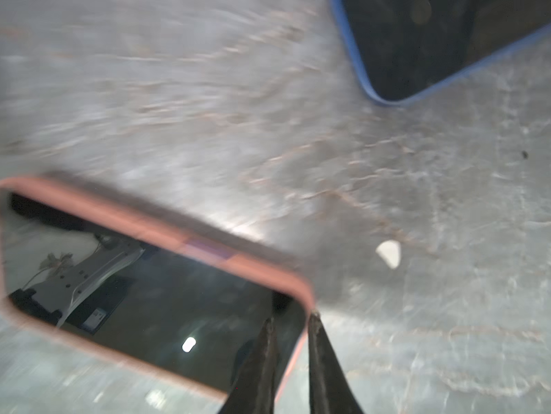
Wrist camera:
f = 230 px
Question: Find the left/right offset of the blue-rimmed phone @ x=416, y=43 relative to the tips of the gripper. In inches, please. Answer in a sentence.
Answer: To line the gripper up with the blue-rimmed phone @ x=416, y=43, it needs to move 1.6 inches to the right.

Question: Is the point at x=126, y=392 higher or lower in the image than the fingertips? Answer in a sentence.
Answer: In the image, the point at x=126, y=392 appears lower than the fingertips.

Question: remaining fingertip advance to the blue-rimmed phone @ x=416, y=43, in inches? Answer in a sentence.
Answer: The forward distance from the fingertips along the approach axis to the blue-rimmed phone @ x=416, y=43 is 1.0 inches.

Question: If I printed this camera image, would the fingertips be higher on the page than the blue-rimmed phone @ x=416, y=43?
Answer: No.

